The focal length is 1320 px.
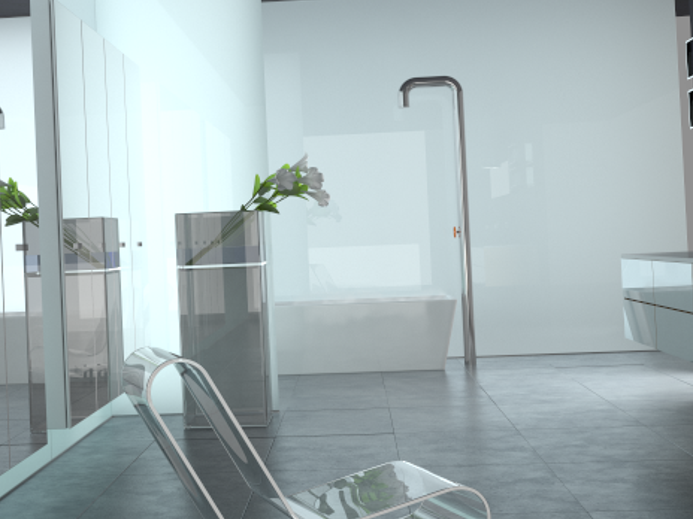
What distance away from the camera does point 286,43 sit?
539 inches

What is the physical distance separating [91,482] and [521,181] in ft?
24.7

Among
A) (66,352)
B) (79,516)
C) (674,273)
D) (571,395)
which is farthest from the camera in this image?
(571,395)

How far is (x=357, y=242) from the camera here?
13.7m

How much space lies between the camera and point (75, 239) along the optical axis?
6.96 metres

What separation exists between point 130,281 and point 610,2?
277 inches

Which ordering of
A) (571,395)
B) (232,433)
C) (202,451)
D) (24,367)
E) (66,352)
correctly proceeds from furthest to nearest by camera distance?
(571,395) → (202,451) → (66,352) → (24,367) → (232,433)

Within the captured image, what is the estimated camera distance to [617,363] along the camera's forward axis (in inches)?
497

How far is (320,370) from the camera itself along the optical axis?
1256cm

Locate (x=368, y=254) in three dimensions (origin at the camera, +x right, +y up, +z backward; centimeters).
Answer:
(22, 6, -1373)

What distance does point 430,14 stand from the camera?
13.7 metres

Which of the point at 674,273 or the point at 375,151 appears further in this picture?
the point at 375,151

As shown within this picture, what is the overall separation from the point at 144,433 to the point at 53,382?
2374 mm

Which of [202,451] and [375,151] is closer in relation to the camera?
[202,451]

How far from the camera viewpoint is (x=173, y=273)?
9.89m

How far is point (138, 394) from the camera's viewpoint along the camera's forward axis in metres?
4.78

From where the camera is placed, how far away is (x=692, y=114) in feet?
29.4

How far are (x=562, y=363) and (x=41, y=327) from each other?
298 inches

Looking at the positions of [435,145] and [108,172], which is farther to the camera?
[435,145]

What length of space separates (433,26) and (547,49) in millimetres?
1174

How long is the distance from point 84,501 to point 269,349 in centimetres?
315

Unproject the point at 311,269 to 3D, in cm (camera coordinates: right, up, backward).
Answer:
(-37, -10, -1373)

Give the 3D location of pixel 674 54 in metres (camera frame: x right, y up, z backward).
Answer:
(3.30, 2.08, -13.67)
